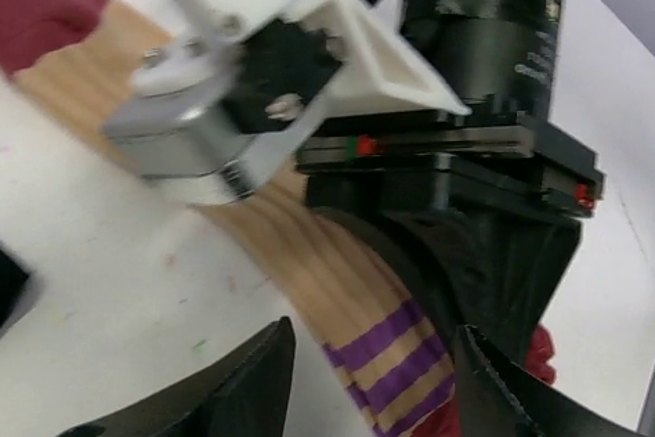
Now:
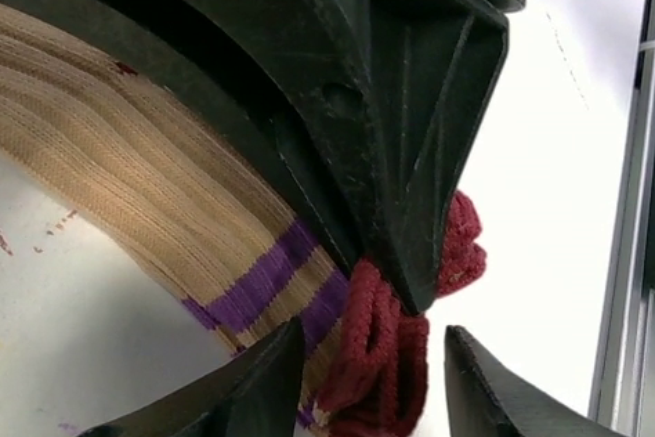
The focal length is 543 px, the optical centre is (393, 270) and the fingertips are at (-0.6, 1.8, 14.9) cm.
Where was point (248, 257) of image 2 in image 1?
[368, 324]
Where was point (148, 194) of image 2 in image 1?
[315, 277]
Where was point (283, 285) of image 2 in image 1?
[387, 346]
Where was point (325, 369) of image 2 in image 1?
[407, 410]
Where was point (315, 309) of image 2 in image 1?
[405, 366]
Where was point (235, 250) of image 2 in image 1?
[361, 318]
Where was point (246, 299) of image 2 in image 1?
[363, 350]
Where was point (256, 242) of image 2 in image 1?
[374, 315]
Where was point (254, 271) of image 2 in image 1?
[371, 333]
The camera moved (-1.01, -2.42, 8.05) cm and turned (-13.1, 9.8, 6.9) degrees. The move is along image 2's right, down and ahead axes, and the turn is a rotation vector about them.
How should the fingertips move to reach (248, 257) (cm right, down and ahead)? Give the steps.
Same point in image 1: (368, 324)
Lens distortion: small
Corrected for the turn = (368, 324) rotated by (13.1, -9.8, -6.9) degrees = (272, 208)
Disparity in y = 208 − 257 = -49 px
Pixels from centre = 208 − 270 = -62 px
Depth = (focal length × move down − pixels from centre × move ahead) / disparity = (543 × (-2.42) − (-62) × 8.05) / (-49) = (-1314.06 − (-499.1)) / (-49) = -814.96 / (-49) = 16.6 cm
Right of the camera = (x − centre x) × depth / focal length = (248 − 393) × 16.6 / 543 = -4.4 cm
Down from the camera = (y − centre y) × depth / focal length = (257 − 270) × 16.6 / 543 = -0.4 cm
From the fingertips = (right, down, depth) − fingertips = (-4.4, -0.4, 16.6) − (-0.6, 1.8, 14.9) = (-3.8, -2.2, 1.7) cm
Between the fingers? no
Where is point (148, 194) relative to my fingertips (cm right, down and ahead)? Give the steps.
Same point in image 1: (315, 277)
Lens distortion: small
Corrected for the turn = (315, 277) rotated by (13.1, -9.8, -6.9) degrees = (208, 165)
Disparity in x = 208 − 148 = 60 px
Pixels from centre = 208 − 393 = -185 px
Depth = (focal length × move right − pixels from centre × move ahead) / disparity = (543 × (-1.01) − (-185) × 8.05) / 60 = (-548.43 − (-1489.25)) / 60 = 940.82 / 60 = 15.7 cm
Right of the camera = (x − centre x) × depth / focal length = (148 − 393) × 15.7 / 543 = -7.1 cm
Down from the camera = (y − centre y) × depth / focal length = (194 − 270) × 15.7 / 543 = -2.2 cm
From the fingertips = (right, down, depth) − fingertips = (-7.1, -2.2, 15.7) − (-0.6, 1.8, 14.9) = (-6.5, -4.0, 0.8) cm
Between the fingers? no
